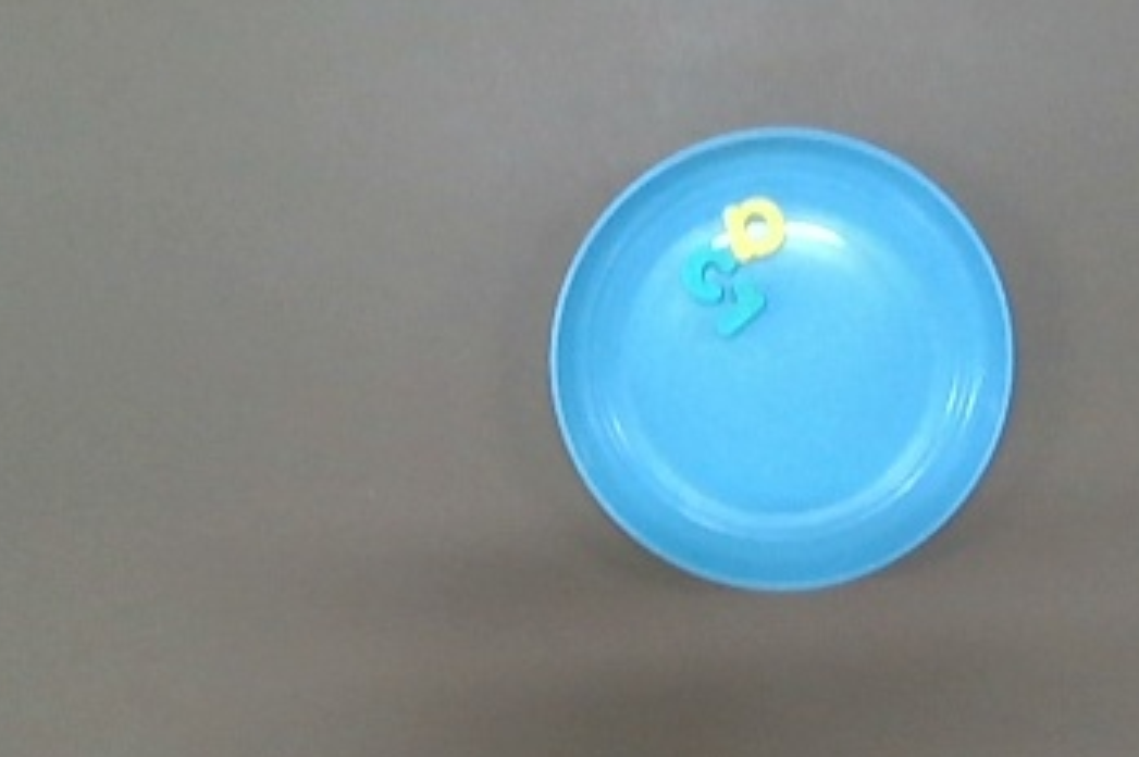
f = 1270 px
Q: How wide is the blue plate from the gripper's point of view? (in inches) Use a full sentence.
A: The breadth of the blue plate is about 7.7 inches.
Q: Please tell me the depth of the blue plate as seen from the camera. (in inches) Use a full sentence.
A: The camera sees the blue plate at a depth of 22.0 inches.
